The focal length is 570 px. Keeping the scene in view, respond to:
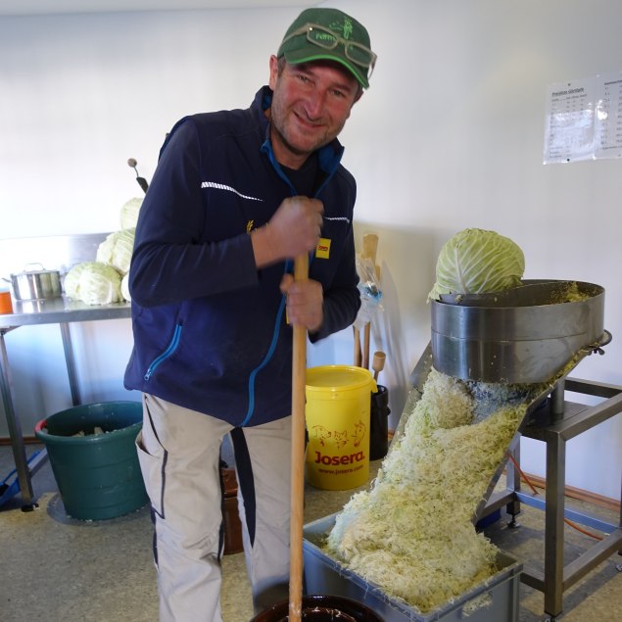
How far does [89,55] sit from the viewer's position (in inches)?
135

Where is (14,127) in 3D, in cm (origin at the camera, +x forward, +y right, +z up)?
(351, -182, 112)

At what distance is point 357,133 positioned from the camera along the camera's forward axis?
3471 millimetres

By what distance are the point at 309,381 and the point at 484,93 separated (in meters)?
1.70

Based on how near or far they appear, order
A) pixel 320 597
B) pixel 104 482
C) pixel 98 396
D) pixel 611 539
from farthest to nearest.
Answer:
1. pixel 98 396
2. pixel 104 482
3. pixel 611 539
4. pixel 320 597

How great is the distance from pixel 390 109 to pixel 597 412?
6.82 ft

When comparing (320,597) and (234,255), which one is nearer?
(234,255)

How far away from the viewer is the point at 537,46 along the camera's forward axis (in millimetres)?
2607

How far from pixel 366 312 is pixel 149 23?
216 cm

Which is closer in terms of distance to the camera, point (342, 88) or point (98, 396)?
point (342, 88)

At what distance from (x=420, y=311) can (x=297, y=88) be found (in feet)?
7.11

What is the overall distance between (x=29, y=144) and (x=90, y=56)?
656mm

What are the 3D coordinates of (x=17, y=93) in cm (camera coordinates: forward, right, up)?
(347, -178, 132)

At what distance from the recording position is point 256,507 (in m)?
1.74

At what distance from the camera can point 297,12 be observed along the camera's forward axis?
3408 mm

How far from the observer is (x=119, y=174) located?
3.59m

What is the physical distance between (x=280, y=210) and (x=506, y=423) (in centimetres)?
99

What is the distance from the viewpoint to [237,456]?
5.59 ft

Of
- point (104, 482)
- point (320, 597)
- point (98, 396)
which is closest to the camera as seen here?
point (320, 597)

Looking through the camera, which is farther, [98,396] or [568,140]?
[98,396]

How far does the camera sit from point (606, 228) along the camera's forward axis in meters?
2.53

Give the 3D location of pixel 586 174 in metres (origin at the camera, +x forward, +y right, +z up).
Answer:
(2.55, 1.23, 0.61)

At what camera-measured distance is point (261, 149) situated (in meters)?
1.43
